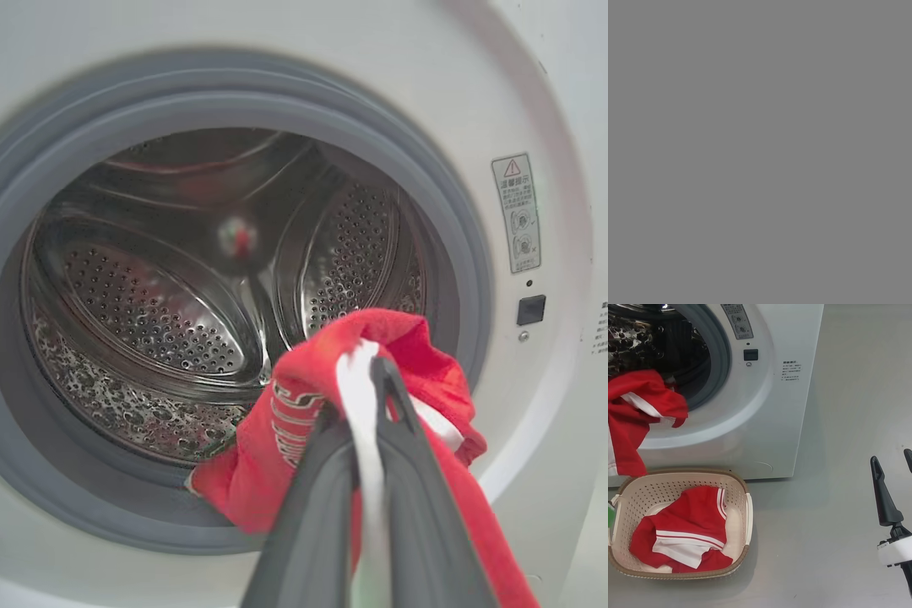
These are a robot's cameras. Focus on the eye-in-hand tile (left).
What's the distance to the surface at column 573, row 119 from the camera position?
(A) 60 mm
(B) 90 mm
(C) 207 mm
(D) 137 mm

C

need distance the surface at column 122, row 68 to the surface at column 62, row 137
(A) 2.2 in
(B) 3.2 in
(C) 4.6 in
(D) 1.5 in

D

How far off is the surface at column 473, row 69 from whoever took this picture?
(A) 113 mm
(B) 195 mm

B

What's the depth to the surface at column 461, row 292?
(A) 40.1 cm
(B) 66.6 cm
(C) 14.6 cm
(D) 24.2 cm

D

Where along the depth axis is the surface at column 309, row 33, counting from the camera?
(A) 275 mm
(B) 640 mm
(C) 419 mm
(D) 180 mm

D

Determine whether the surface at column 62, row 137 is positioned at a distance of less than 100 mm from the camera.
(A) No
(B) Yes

A

